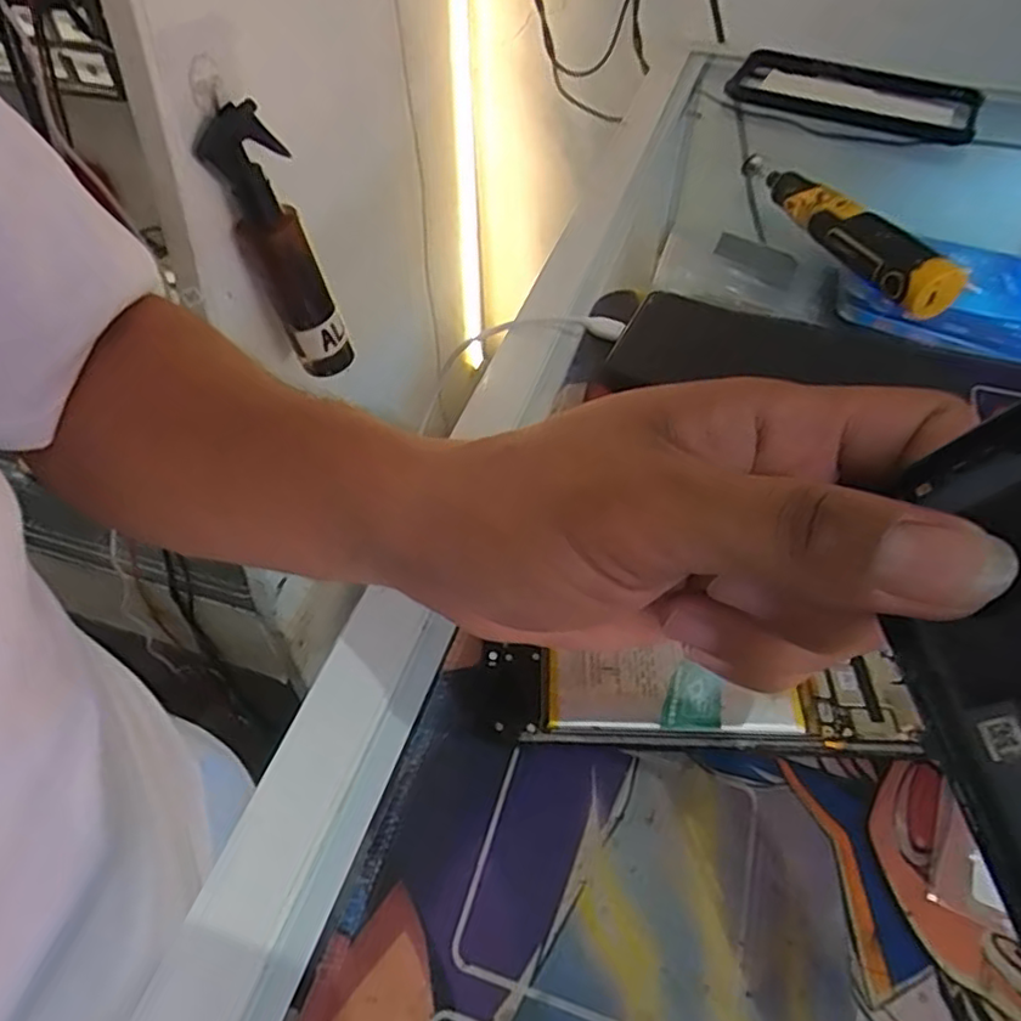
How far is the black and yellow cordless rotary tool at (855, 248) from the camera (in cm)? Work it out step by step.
Opposite edges: (743, 164), (957, 299)
Physical size parallel to the image plane ≈ 14.5 cm
Apparent size = √((957 - 743)² + (299 - 164)²) = 253 px
Focal length ≈ 730 px
Depth = focal length × physical size / apparent size = 730 × 14.5 / 253 = 41.8 cm
